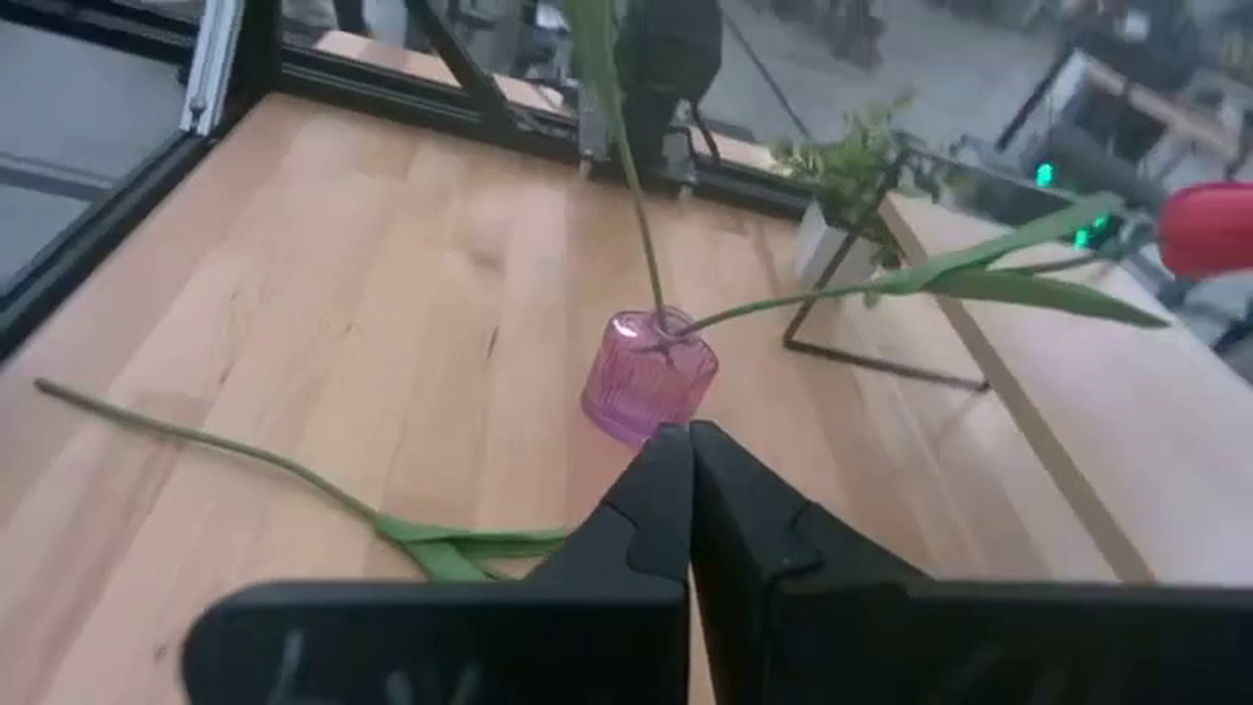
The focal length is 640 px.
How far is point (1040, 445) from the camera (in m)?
0.273
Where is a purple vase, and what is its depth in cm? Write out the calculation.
Location: (654, 371)
Endpoints: (597, 354), (695, 408)
Apparent size = √((695 − 597)² + (408 − 354)²) = 112 px
Actual size ≈ 6.5 cm
Depth = focal length × actual size / apparent size = 640 × 6.5 / 112 = 37.1 cm
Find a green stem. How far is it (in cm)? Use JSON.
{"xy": [92, 404], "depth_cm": 30.1}
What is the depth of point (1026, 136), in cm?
354.3
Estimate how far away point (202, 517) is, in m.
0.278
